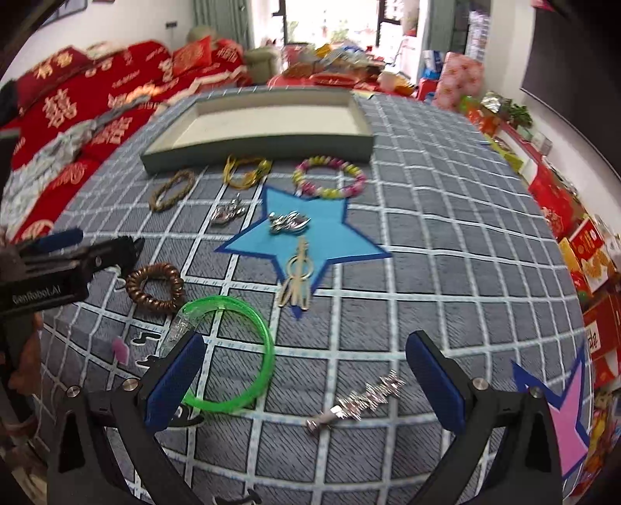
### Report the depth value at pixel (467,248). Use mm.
182 mm or so.

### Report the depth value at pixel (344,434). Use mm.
111 mm or so.

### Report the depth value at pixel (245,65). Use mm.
1701 mm or so.

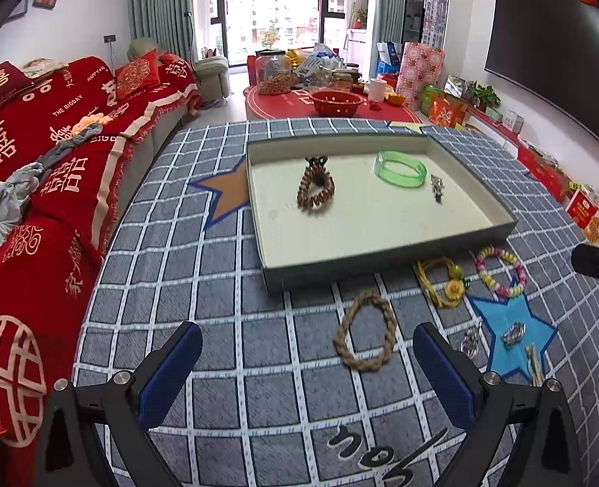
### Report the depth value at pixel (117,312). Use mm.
183 mm or so.

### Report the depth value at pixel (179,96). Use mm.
1466 mm or so.

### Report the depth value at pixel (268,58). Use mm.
1059 mm or so.

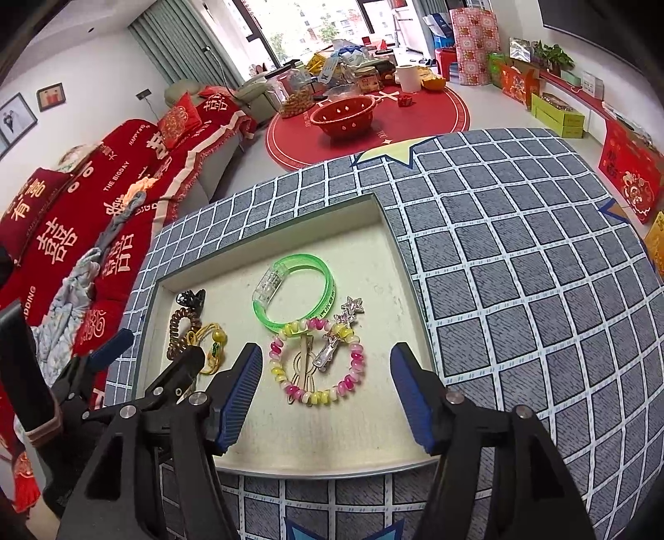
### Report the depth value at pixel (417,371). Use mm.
92 mm or so.

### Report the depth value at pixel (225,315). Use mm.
247 mm or so.

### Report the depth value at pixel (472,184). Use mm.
222 mm or so.

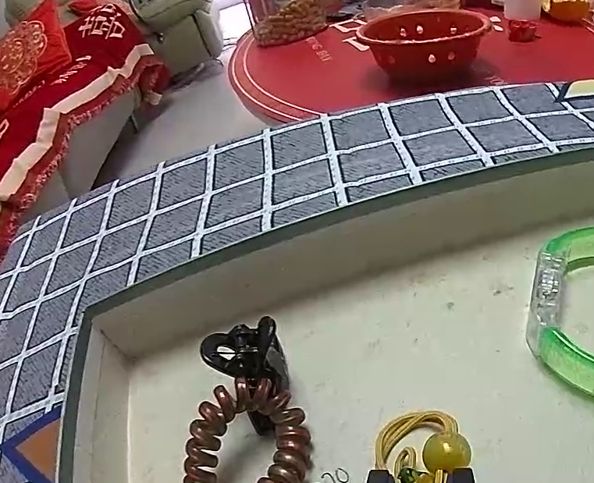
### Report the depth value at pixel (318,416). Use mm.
151 mm or so.

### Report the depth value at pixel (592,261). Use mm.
163 mm or so.

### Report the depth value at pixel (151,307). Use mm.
186 mm or so.

